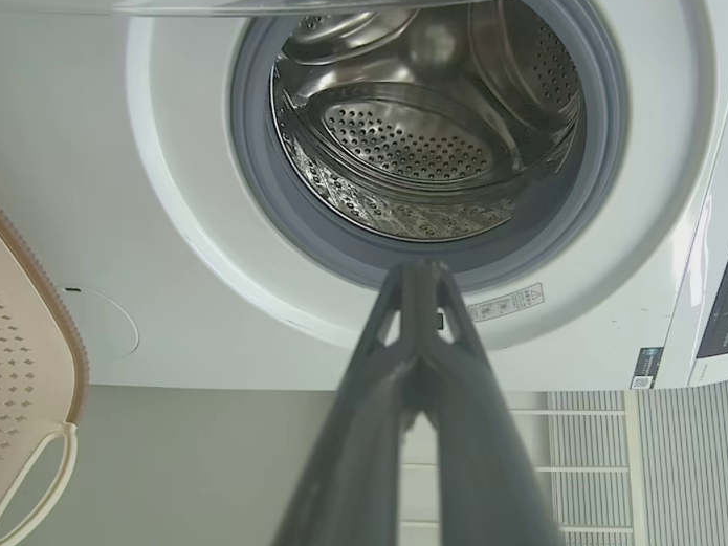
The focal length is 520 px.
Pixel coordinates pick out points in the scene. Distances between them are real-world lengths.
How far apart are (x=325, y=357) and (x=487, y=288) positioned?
202 millimetres

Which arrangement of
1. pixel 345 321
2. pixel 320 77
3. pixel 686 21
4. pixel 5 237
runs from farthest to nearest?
pixel 320 77 → pixel 345 321 → pixel 5 237 → pixel 686 21

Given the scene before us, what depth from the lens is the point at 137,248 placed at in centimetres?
55.6

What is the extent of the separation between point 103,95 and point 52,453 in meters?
0.322

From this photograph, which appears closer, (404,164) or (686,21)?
(686,21)

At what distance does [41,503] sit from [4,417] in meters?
0.107

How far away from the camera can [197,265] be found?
0.556 meters

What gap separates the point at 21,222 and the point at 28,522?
288mm

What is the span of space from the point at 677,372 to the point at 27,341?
2.178 ft

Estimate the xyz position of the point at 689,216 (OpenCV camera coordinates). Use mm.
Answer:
(292, -50, 429)

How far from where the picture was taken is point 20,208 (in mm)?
552

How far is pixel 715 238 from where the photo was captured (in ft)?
1.439

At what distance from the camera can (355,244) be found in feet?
1.825

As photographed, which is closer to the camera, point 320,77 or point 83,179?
point 83,179

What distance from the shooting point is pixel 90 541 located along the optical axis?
0.763 m

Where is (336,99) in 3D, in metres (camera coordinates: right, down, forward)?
(-0.044, -0.281, 0.829)

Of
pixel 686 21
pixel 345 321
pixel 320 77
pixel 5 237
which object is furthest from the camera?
pixel 320 77

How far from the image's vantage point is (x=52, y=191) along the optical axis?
20.99 inches

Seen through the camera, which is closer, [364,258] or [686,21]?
[686,21]

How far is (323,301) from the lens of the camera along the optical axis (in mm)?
576

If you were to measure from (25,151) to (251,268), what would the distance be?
232 mm

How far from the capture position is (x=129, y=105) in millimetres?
460

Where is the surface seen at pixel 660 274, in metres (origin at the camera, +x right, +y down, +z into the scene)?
(0.284, 0.002, 0.466)
